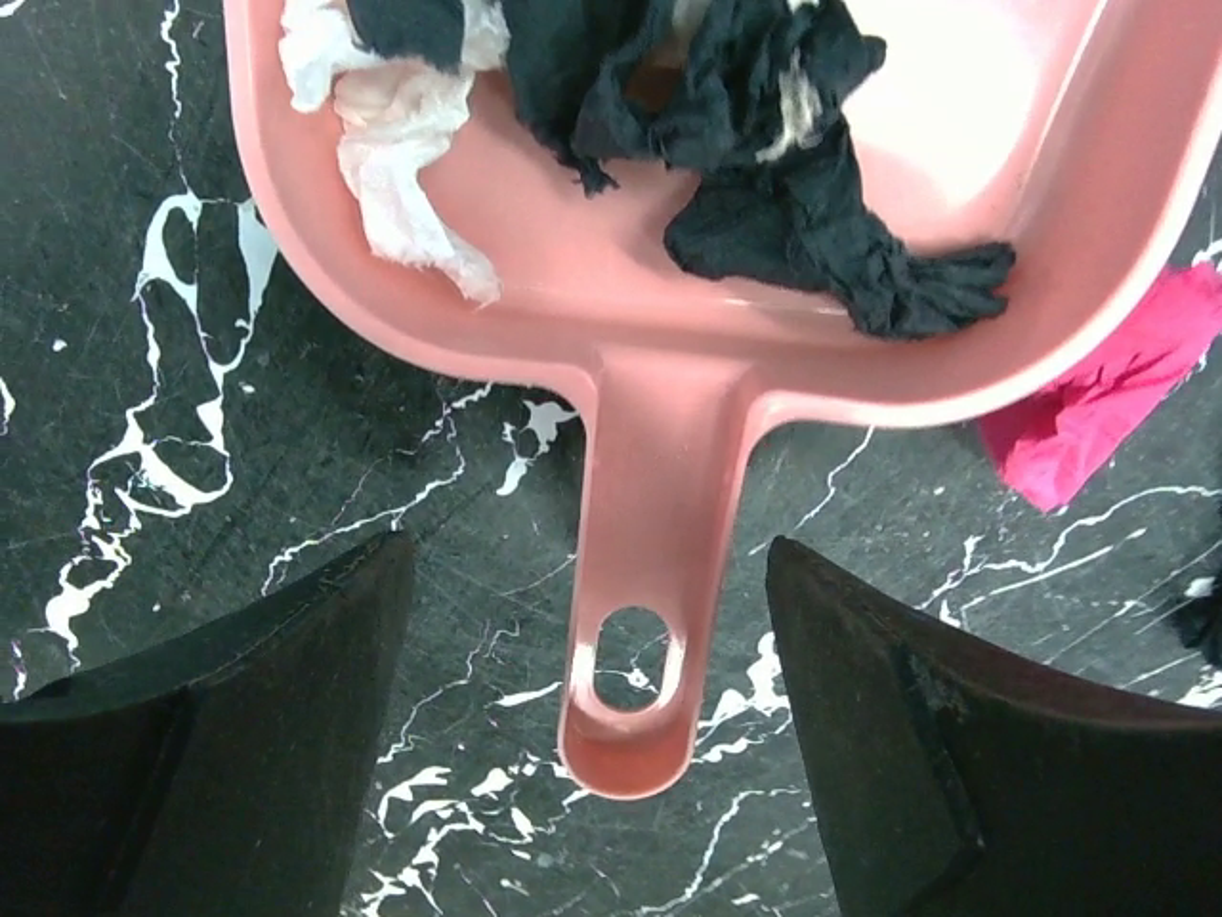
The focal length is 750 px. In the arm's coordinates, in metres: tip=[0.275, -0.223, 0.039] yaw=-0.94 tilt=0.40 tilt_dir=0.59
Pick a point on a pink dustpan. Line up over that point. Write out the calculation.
Pink dustpan: pixel (764, 344)
Spot straight below the gripper: (587, 556)
Offset right in the image ≈ 0.031 m
Offset up in the image ≈ 0.043 m
Image right, in the arm's axes = (cos(yaw), sin(yaw)) = (cos(-0.94), sin(-0.94)) = (0.590, -0.808)
Image up, in the arm's axes = (-sin(yaw), cos(yaw)) = (0.808, 0.590)
Move = offset right * image right + offset up * image up = 0.031 * (0.590, -0.808) + 0.043 * (0.808, 0.590) = (0.053, 0.000) m
Goal = tip + move = (0.275, -0.223) + (0.053, 0.000) = (0.328, -0.223) m
Distance to move = sqrt(0.053^2 + 0.000^2) = 0.053 m
Lined up to begin with (within 0.02 m)? 0.053 >= 0.02, so no
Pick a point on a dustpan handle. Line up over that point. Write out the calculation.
Dustpan handle: pixel (650, 574)
Spot straight below the gripper: (587, 556)
Offset right in the image ≈ 0.011 m
Offset up in the image ≈ 0.005 m (as if seen from straight overhead; perspective puts the point's pixel below the landing spot)
Image right, in the arm's axes = (cos(yaw), sin(yaw)) = (cos(-0.94), sin(-0.94)) = (0.590, -0.808)
Image up, in the arm's axes = (-sin(yaw), cos(yaw)) = (0.808, 0.590)
Move = offset right * image right + offset up * image up = 0.011 * (0.590, -0.808) + 0.005 * (0.808, 0.590) = (0.011, -0.006) m
Goal = tip + move = (0.275, -0.223) + (0.011, -0.006) = (0.286, -0.229) m
Distance to move = sqrt(0.011^2 + (-0.006)^2) = 0.013 m
Lined up to begin with (within 0.02 m)? 0.013 < 0.02, so yes
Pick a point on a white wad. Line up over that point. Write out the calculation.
White wad: pixel (392, 134)
Spot straight below the gripper: (587, 556)
Offset right in the image ≈ -0.031 m
Offset up in the image ≈ 0.077 m
Image right, in the arm's axes = (cos(yaw), sin(yaw)) = (cos(-0.94), sin(-0.94)) = (0.590, -0.808)
Image up, in the arm's axes = (-sin(yaw), cos(yaw)) = (0.808, 0.590)
Move = offset right * image right + offset up * image up = -0.031 * (0.590, -0.808) + 0.077 * (0.808, 0.590) = (0.044, 0.070) m
Goal = tip + move = (0.275, -0.223) + (0.044, 0.070) = (0.319, -0.153) m
Distance to move = sqrt(0.044^2 + 0.070^2) = 0.083 m
Lined up to begin with (within 0.02 m)? 0.083 >= 0.02, so no
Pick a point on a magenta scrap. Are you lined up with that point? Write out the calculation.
Magenta scrap: pixel (1108, 392)
Spot straight below the gripper: (587, 556)
Offset right in the image ≈ 0.092 m
Offset up in the image ≈ 0.037 m
Image right, in the arm's axes = (cos(yaw), sin(yaw)) = (cos(-0.94), sin(-0.94)) = (0.590, -0.808)
Image up, in the arm's axes = (-sin(yaw), cos(yaw)) = (0.808, 0.590)
Move = offset right * image right + offset up * image up = 0.092 * (0.590, -0.808) + 0.037 * (0.808, 0.590) = (0.084, -0.053) m
Goal = tip + move = (0.275, -0.223) + (0.084, -0.053) = (0.359, -0.276) m
Distance to move = sqrt(0.084^2 + (-0.053)^2) = 0.099 m
Lined up (within 0.02 m)? 0.099 >= 0.02, so no
